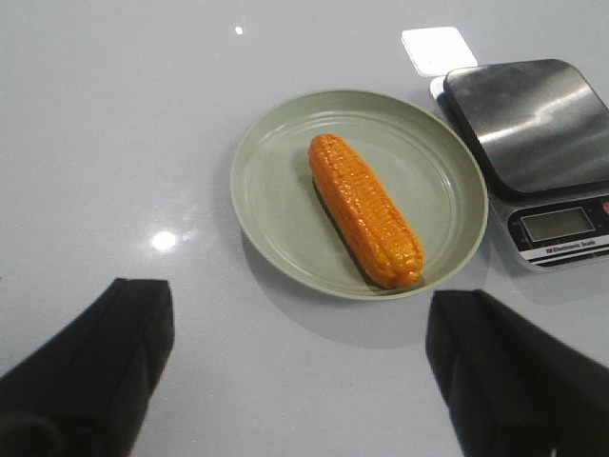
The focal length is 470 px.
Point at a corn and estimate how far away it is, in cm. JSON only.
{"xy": [385, 247], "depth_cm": 31.0}
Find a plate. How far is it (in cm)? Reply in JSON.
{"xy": [428, 171], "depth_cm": 39.5}
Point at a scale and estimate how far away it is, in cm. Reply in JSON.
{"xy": [531, 119], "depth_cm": 39.8}
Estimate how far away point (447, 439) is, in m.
0.293
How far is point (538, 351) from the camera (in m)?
0.080
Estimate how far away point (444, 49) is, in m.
0.501
